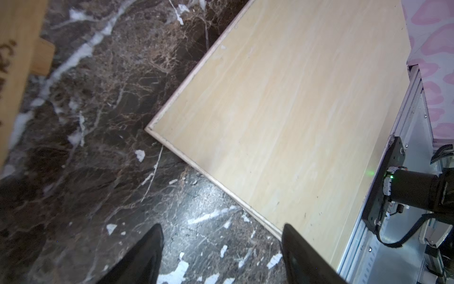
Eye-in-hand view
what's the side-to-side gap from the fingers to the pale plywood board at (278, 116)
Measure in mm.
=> I'd say 63 millimeters to the right.
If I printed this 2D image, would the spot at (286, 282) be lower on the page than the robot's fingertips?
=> Yes.
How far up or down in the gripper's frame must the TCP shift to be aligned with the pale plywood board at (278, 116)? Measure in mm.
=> It's 31 millimeters up in the gripper's frame.
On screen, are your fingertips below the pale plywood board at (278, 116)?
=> Yes.
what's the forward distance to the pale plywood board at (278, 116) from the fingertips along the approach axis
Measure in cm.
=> Approximately 11 centimeters.
